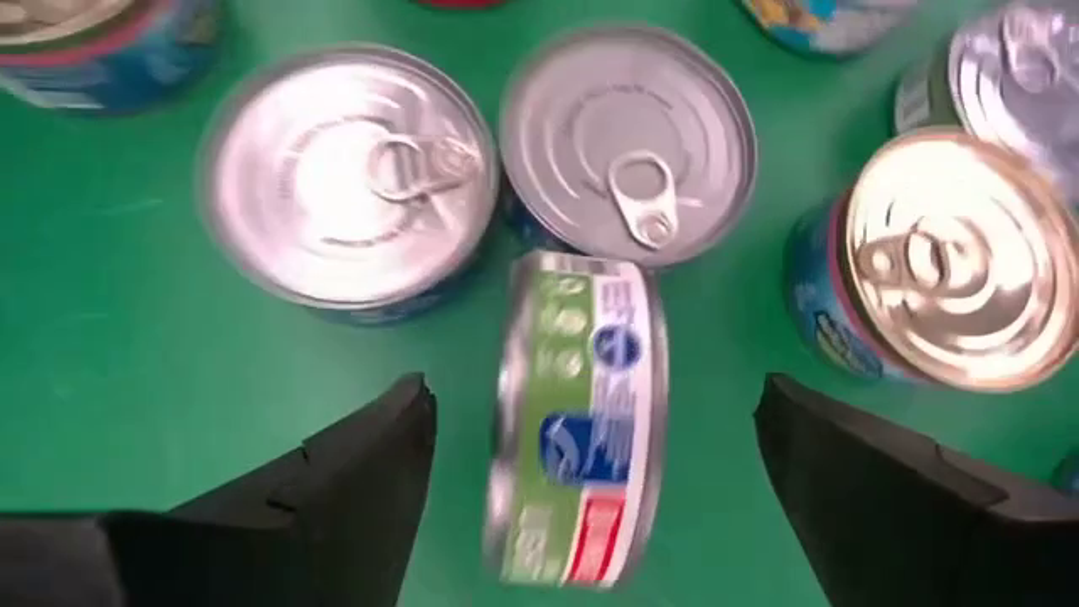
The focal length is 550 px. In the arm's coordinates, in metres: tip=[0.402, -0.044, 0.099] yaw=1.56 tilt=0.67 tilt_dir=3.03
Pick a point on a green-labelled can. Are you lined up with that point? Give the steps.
Green-labelled can: pixel (577, 442)
Spot straight below the gripper: (592, 407)
Gap right in the image: about -0.003 m
Gap up in the image: about -0.007 m
Image right, in the arm's axes = (cos(yaw), sin(yaw)) = (cos(1.56), sin(1.56)) = (0.011, 1.000)
Image up, in the arm's axes = (-sin(yaw), cos(yaw)) = (-1.000, 0.011)
Move = gap right * image right + gap up * image up = -0.003 * (0.011, 1.000) + (-0.007) * (-1.000, 0.011) = (0.007, -0.003) m
Goal = tip + move = (0.402, -0.044) + (0.007, -0.003) = (0.409, -0.047) m
Distance to move = sqrt(0.007^2 + (-0.003)^2) = 0.008 m
Lined up (within 0.02 m)? 0.008 < 0.02, so yes
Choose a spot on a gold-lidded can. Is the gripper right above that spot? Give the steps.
Gold-lidded can: pixel (956, 255)
Spot straight below the gripper: (592, 407)
Gap right in the image: about 0.131 m
Gap up in the image: about 0.057 m
Image right, in the arm's axes = (cos(yaw), sin(yaw)) = (cos(1.56), sin(1.56)) = (0.011, 1.000)
Image up, in the arm's axes = (-sin(yaw), cos(yaw)) = (-1.000, 0.011)
Move = gap right * image right + gap up * image up = 0.131 * (0.011, 1.000) + 0.057 * (-1.000, 0.011) = (-0.056, 0.132) m
Goal = tip + move = (0.402, -0.044) + (-0.056, 0.132) = (0.346, 0.088) m
Distance to move = sqrt((-0.056)^2 + 0.132^2) = 0.143 m
Lined up (within 0.02 m)? 0.143 >= 0.02, so no
